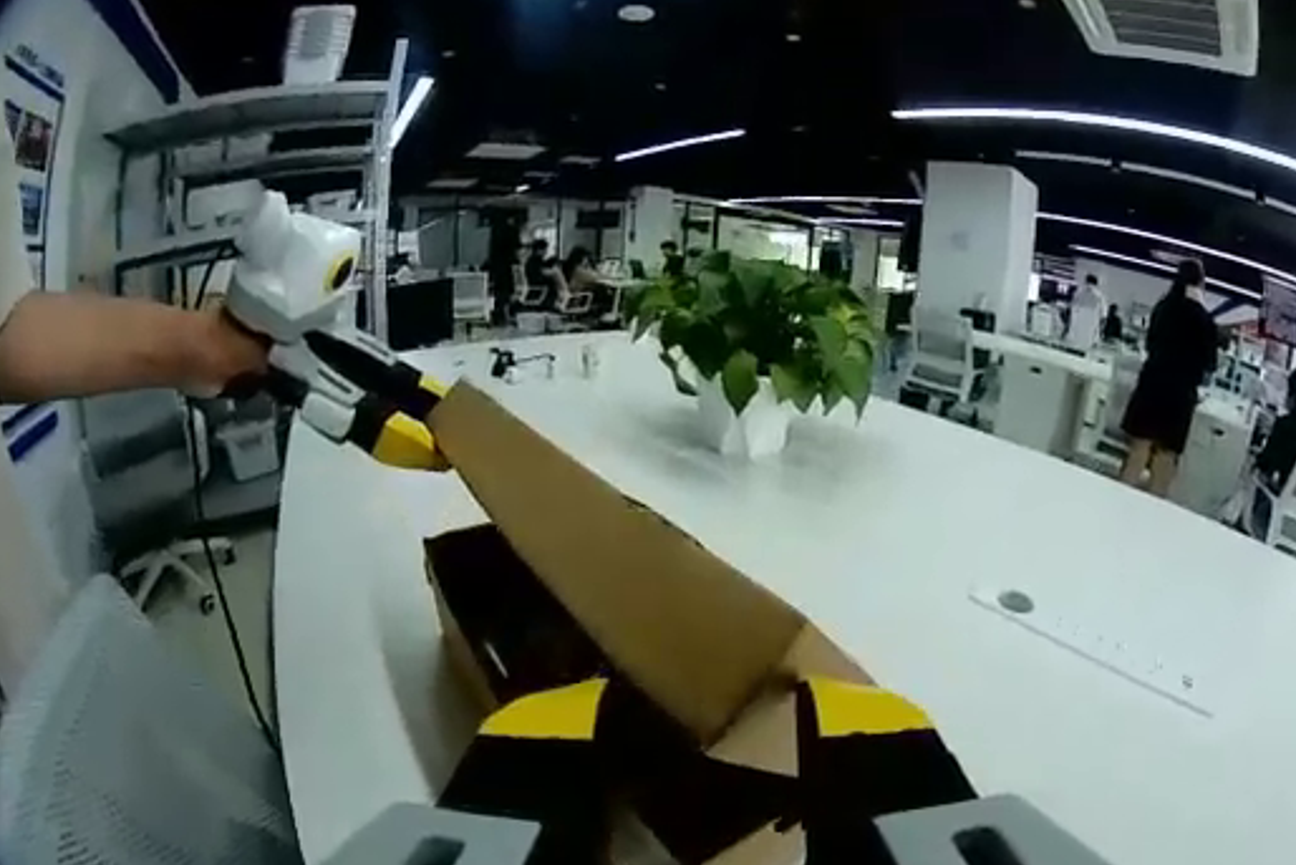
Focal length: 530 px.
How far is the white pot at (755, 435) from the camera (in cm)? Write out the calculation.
Actual size ≈ 13.2 cm
Opposite edges: (702, 418), (790, 418)
Size in the image = 790 - 702 = 88 px
Depth = focal length · actual size / size in the image = 530 · 13.2 / 88 = 79.5 cm
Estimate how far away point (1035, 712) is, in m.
0.311
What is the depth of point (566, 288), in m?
5.592
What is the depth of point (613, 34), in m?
2.770
